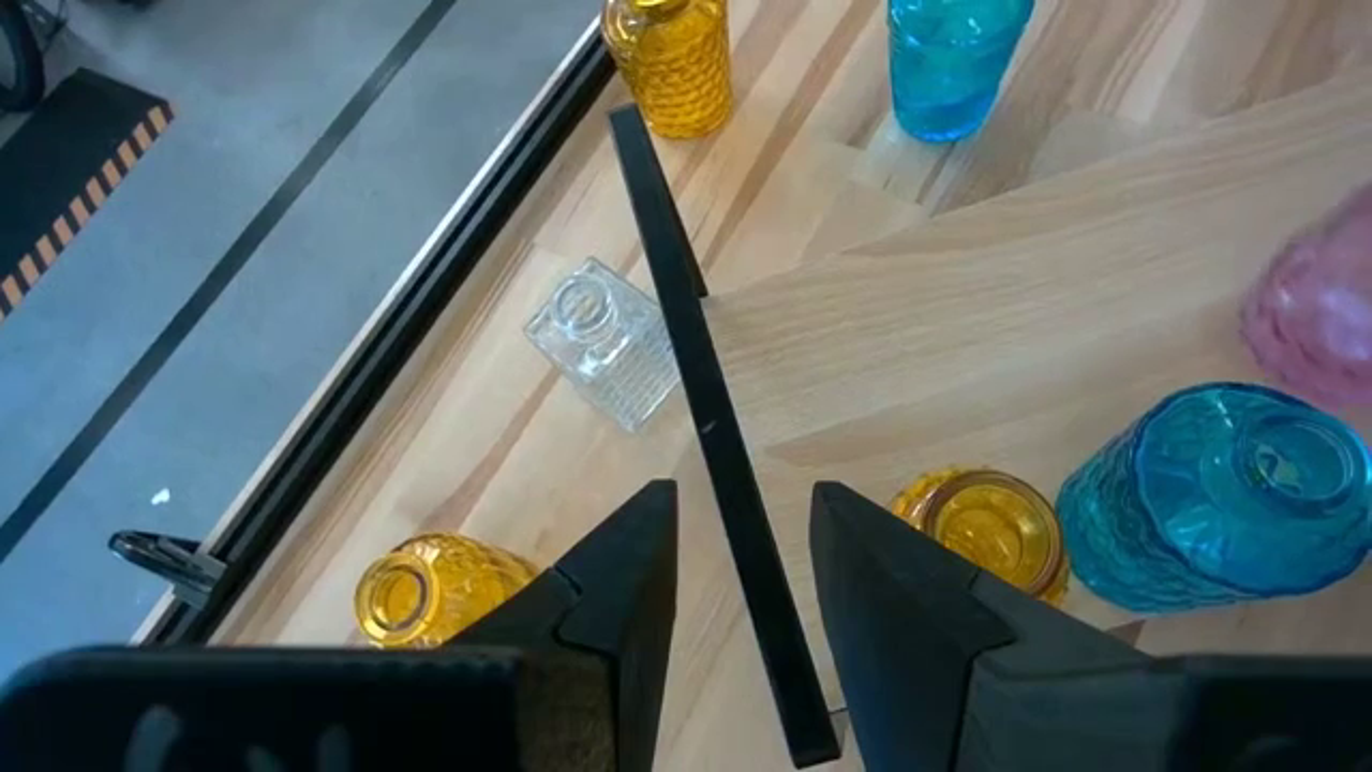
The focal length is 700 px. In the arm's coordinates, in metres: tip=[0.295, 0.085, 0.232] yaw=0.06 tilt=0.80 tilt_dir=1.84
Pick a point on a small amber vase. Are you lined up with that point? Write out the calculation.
Small amber vase: pixel (444, 577)
Where the gripper would land if lowered vertically: (788, 578)
Error right in the image ≈ -0.145 m
Error up in the image ≈ 0.020 m
Image right, in the arm's axes = (cos(yaw), sin(yaw)) = (cos(0.06), sin(0.06)) = (0.998, 0.060)
Image up, in the arm's axes = (-sin(yaw), cos(yaw)) = (-0.060, 0.998)
Move = error right · image right + error up · image up = -0.145 · (0.998, 0.060) + 0.020 · (-0.060, 0.998) = (-0.146, 0.011) m
Target = tip + move = (0.295, 0.085) + (-0.146, 0.011) = (0.149, 0.096) m
Length of the move = √((-0.146)² + 0.011²) = 0.146 m
Lined up (within 0.02 m)? 0.146 ≥ 0.02, so no
